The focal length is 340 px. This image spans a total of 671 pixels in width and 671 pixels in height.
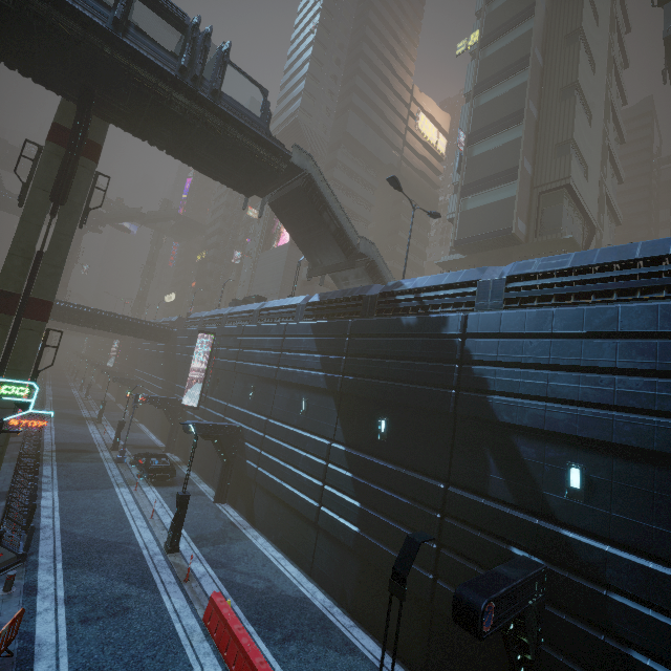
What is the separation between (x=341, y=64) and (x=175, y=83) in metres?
50.1

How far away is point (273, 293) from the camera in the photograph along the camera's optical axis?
47469 mm

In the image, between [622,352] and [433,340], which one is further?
[433,340]

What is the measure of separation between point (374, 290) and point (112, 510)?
18.2 meters

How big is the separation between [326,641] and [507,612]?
24.2 ft

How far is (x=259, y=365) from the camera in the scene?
22562 mm

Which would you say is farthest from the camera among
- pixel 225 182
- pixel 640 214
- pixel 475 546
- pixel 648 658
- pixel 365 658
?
pixel 640 214

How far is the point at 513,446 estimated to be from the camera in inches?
399

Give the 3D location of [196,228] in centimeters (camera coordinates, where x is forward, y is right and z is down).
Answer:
(7475, -3095, -2394)

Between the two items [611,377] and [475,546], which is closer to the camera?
[611,377]

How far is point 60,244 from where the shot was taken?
1739cm

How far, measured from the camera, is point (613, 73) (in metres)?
40.6

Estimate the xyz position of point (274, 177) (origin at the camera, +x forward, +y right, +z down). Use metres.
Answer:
(20.30, -3.71, -9.55)

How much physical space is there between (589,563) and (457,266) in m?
32.9

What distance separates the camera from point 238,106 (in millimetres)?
17781

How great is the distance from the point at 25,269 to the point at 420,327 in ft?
62.8

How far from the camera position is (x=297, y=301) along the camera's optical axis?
72.7 feet

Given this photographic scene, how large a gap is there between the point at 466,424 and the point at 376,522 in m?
5.24

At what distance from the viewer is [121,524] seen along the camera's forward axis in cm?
1664

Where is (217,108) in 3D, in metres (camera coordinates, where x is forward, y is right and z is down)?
(16.70, -5.87, -11.30)

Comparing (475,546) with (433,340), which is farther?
(433,340)

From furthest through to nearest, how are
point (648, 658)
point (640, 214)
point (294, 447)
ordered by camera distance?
1. point (640, 214)
2. point (294, 447)
3. point (648, 658)

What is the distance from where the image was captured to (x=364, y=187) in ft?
174
